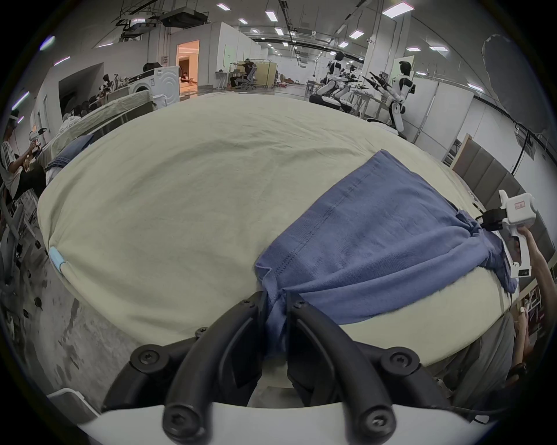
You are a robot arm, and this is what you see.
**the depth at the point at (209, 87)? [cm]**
Somewhere near 474.0 cm.

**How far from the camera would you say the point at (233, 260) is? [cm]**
It's about 12.3 cm away.

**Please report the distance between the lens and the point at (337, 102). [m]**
It's roughly 2.888 m from the lens.

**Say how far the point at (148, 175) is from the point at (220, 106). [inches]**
Roughly 18.7 in.

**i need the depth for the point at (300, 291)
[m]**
That's 0.104 m.

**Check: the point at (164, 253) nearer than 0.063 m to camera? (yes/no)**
No

